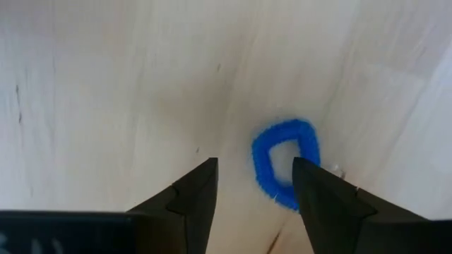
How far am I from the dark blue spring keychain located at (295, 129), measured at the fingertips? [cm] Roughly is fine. 3 cm
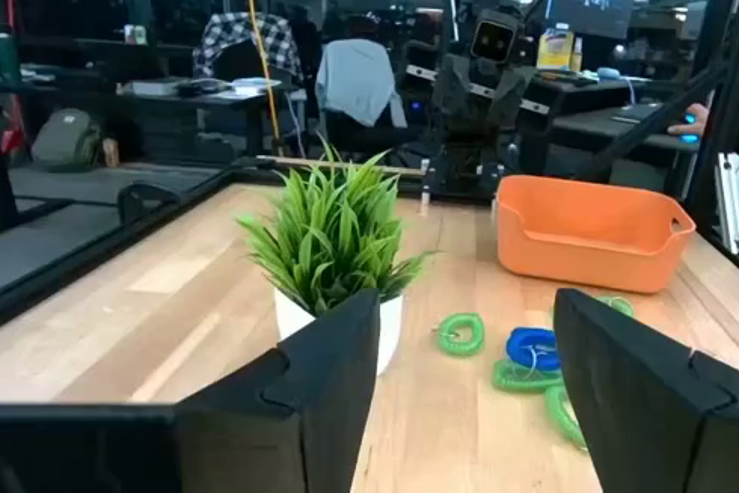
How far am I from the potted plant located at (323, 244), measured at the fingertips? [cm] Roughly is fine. 20 cm
